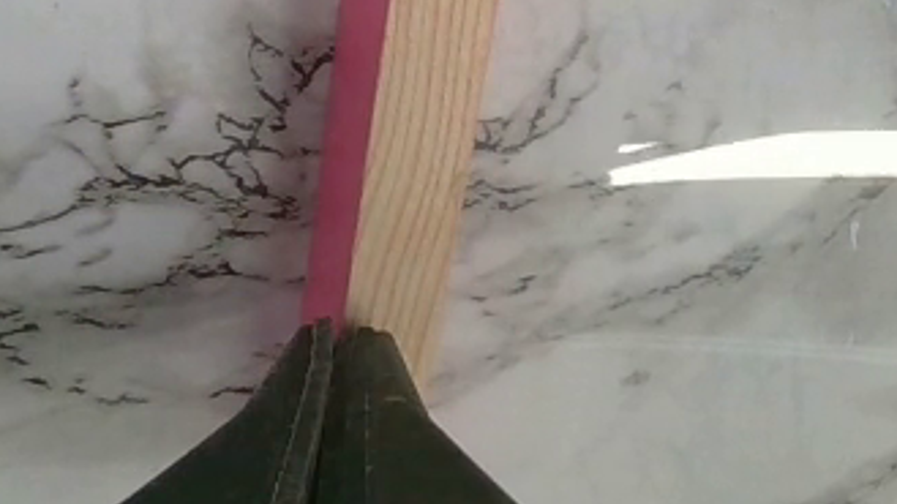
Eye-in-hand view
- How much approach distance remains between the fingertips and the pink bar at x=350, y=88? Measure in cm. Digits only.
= 2.8
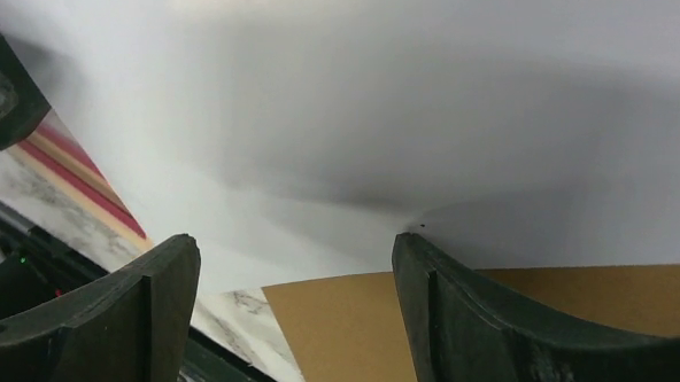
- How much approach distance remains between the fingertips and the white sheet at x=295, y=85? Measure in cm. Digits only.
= 3.6
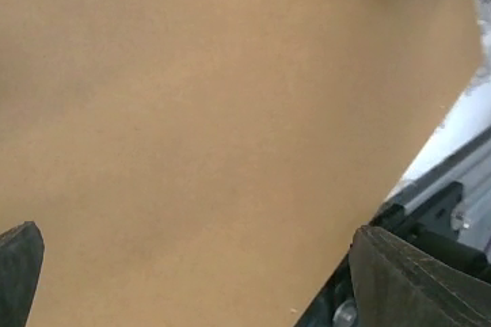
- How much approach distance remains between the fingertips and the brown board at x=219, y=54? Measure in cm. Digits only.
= 13.9
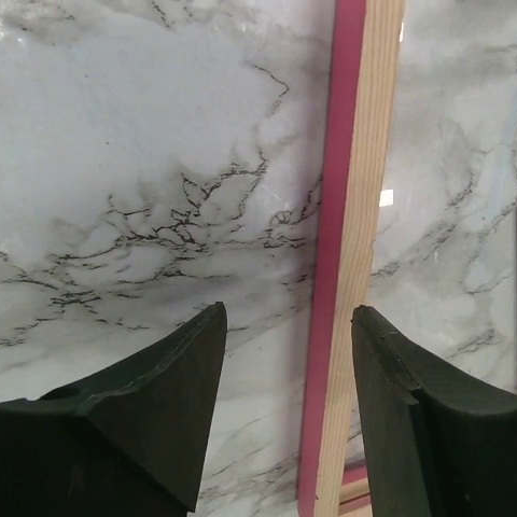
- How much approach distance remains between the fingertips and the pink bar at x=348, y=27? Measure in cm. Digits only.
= 7.0
